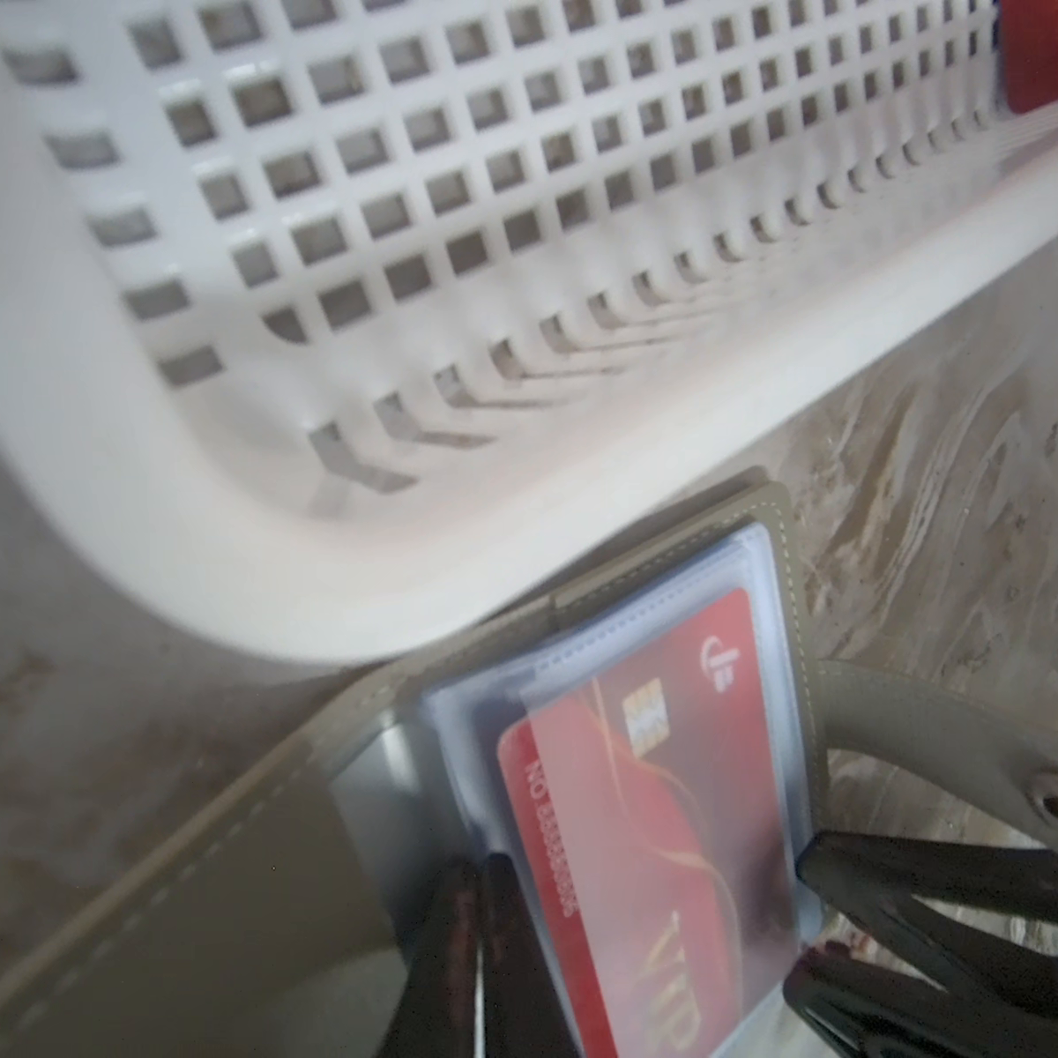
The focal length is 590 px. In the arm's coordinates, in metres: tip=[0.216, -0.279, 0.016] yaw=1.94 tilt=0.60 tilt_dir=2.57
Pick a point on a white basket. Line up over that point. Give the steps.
White basket: pixel (355, 288)
Spot straight below the gripper: (471, 878)
Error right in the image: about -0.017 m
Error up in the image: about 0.084 m
Image right, in the arm's axes = (cos(yaw), sin(yaw)) = (cos(1.94), sin(1.94)) = (-0.361, 0.933)
Image up, in the arm's axes = (-sin(yaw), cos(yaw)) = (-0.933, -0.361)
Move = error right * image right + error up * image up = -0.017 * (-0.361, 0.933) + 0.084 * (-0.933, -0.361) = (-0.072, -0.046) m
Goal = tip + move = (0.216, -0.279) + (-0.072, -0.046) = (0.144, -0.325) m
Distance to move = sqrt((-0.072)^2 + (-0.046)^2) = 0.085 m
Already lined up (within 0.02 m)? 0.085 >= 0.02, so no
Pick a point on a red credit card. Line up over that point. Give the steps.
Red credit card: pixel (637, 769)
Spot straight below the gripper: (471, 878)
Error right in the image: about 0.026 m
Error up in the image: about 0.016 m
Image right, in the arm's axes = (cos(yaw), sin(yaw)) = (cos(1.94), sin(1.94)) = (-0.361, 0.933)
Image up, in the arm's axes = (-sin(yaw), cos(yaw)) = (-0.933, -0.361)
Move = error right * image right + error up * image up = 0.026 * (-0.361, 0.933) + 0.016 * (-0.933, -0.361) = (-0.024, 0.018) m
Goal = tip + move = (0.216, -0.279) + (-0.024, 0.018) = (0.192, -0.261) m
Distance to move = sqrt((-0.024)^2 + 0.018^2) = 0.030 m
Already lined up (within 0.02 m)? 0.030 >= 0.02, so no
